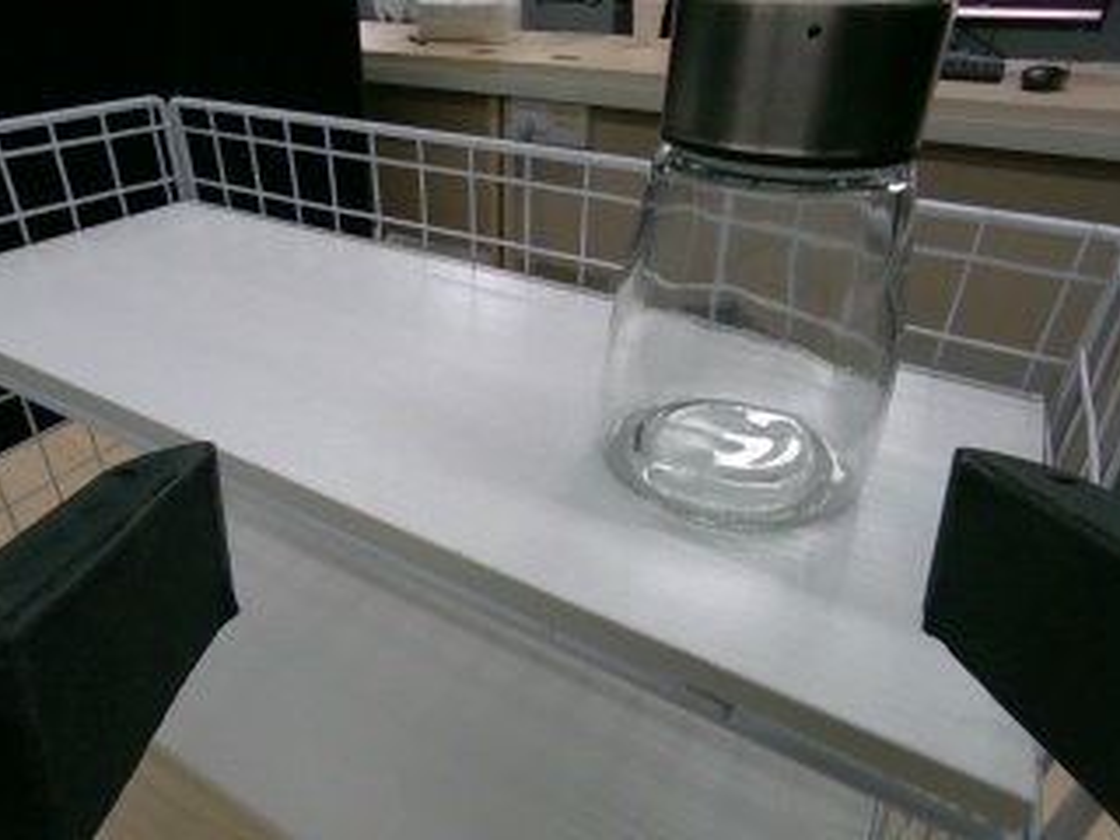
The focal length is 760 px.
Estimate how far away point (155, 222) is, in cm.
36.5
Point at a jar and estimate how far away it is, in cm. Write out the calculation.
Position in the image: (757, 306)
Opposite edges: (634, 235), (904, 275)
Size in pixels = √((904 − 634)² + (275 − 235)²) = 273 px
Real size ≈ 5.5 cm
Distance = focal length × real size ÷ size in pixels = 760 × 5.5 ÷ 273 = 15.3 cm
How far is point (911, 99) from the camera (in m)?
0.133
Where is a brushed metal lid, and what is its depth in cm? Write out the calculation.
Position in the image: (799, 75)
Opposite edges: (670, 82), (936, 82)
Size in pixels = 936 − 670 = 266 px
Real size ≈ 4.6 cm
Distance = focal length × real size ÷ size in pixels = 760 × 4.6 ÷ 266 = 13.1 cm
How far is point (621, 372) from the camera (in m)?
0.175
